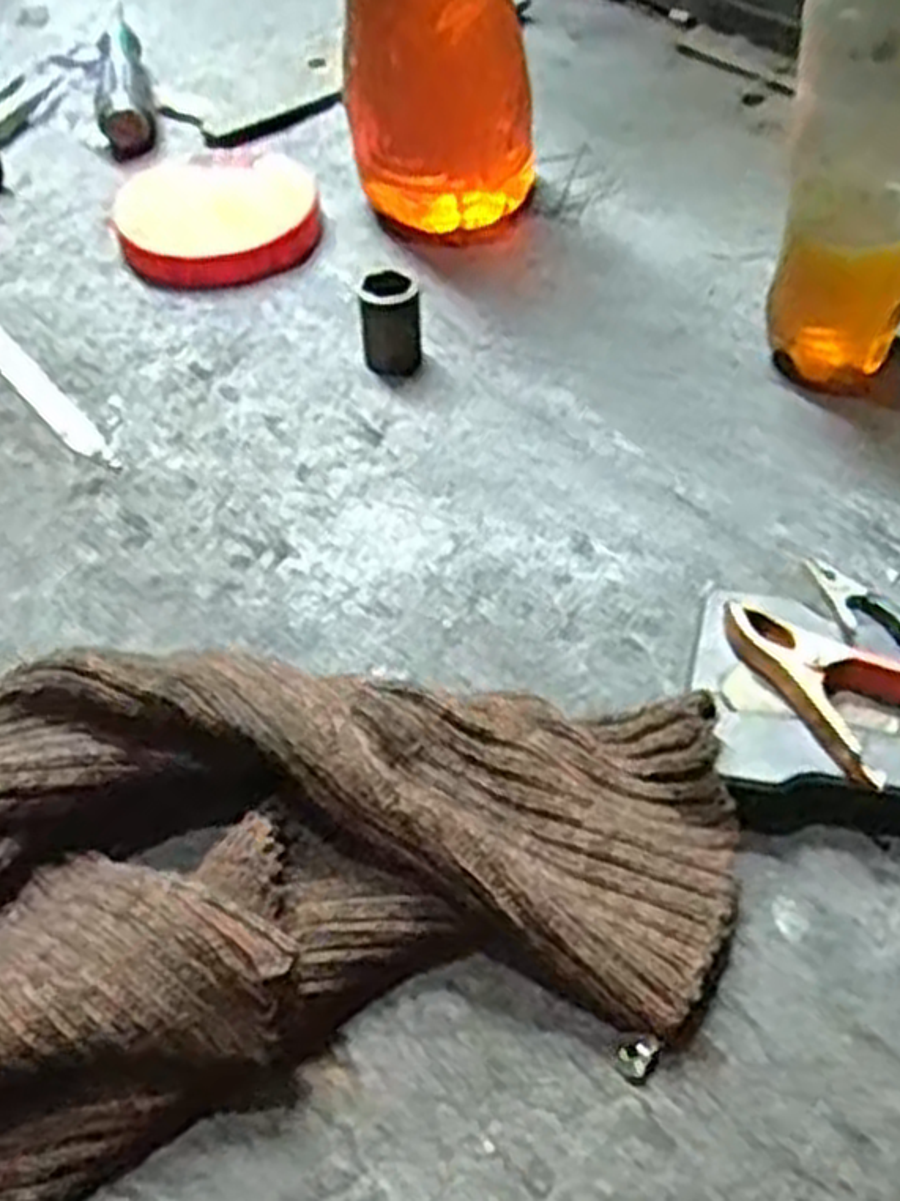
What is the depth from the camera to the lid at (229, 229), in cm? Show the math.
Edge pixels: (112, 232), (320, 212)
Actual size parallel to the image plane ≈ 9.2 cm
Size in the image = √((320 - 112)² + (232 - 212)²) = 209 px
Focal length ≈ 1200 px
Distance from the camera = focal length × actual size / size in the image = 1200 × 9.2 / 209 = 52.8 cm
